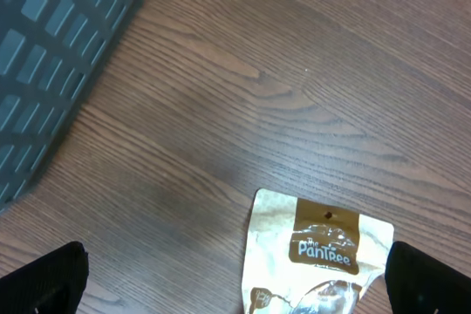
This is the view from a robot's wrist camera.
<question>Gripper needs to face the grey basket at pixel (34,44). What's the shift across and up/down?</question>
<answer>4.8 inches to the left, 2.3 inches up</answer>
<question>How far away does the grey basket at pixel (34,44) sit from the point where this was shot?</question>
<answer>6.8 inches</answer>
